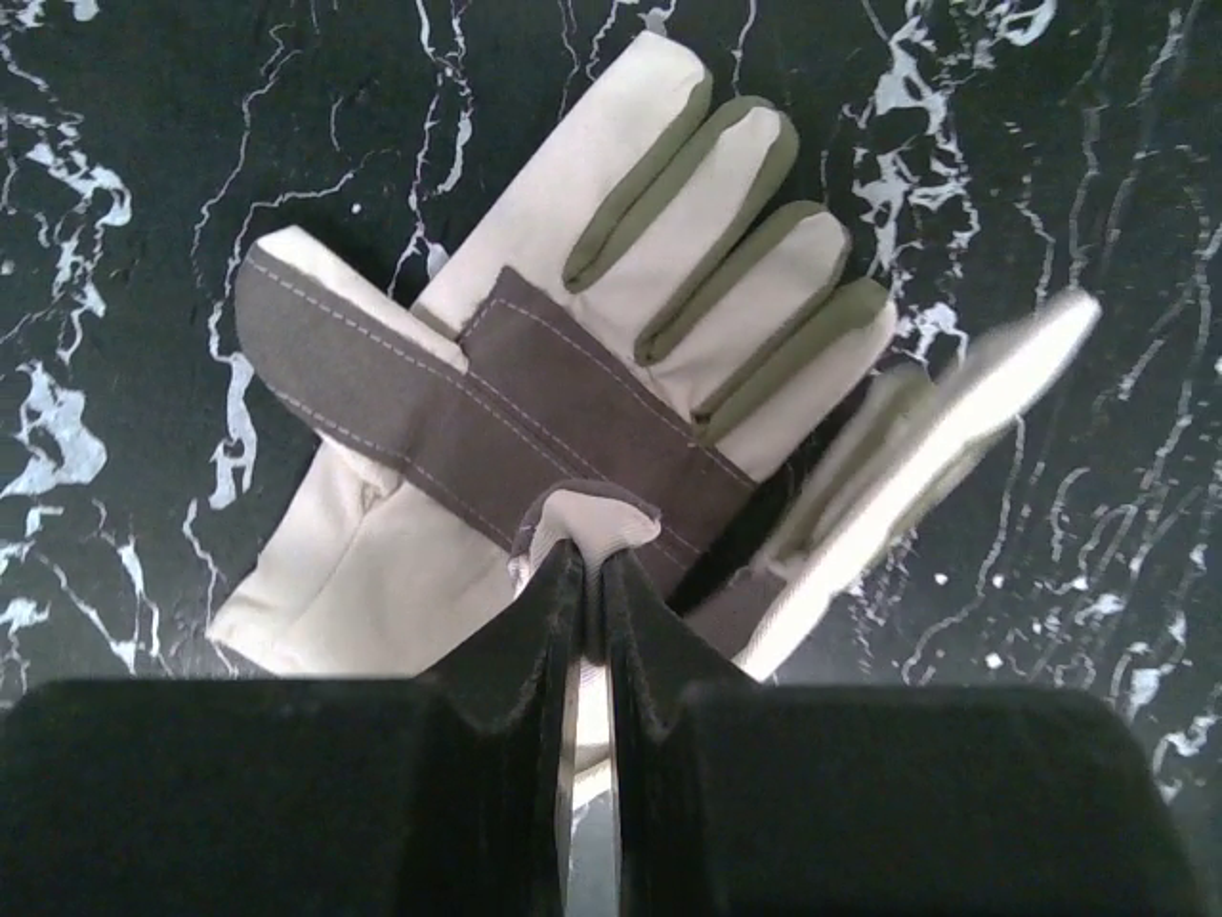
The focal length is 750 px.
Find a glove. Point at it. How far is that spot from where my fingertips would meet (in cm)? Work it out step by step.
Where the fingertips would meet: at (592, 559), depth ≈ 14.9 cm
Glove: at (652, 352), depth ≈ 25.4 cm
Forward = object depth - fingertip depth = 25.4 - 14.9 = 10.5 cm
Right of the fingertips ≈ 2.0 cm
Down from the fingertips ≈ -5.7 cm
Distance = sqrt(forward^2 + right^2 + down^2) = sqrt(10.5^2 + 2.0^2 + (-5.7)^2) = 12.1 cm
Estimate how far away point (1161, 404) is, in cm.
30.3
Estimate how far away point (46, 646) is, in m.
0.25
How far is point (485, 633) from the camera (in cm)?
9.6
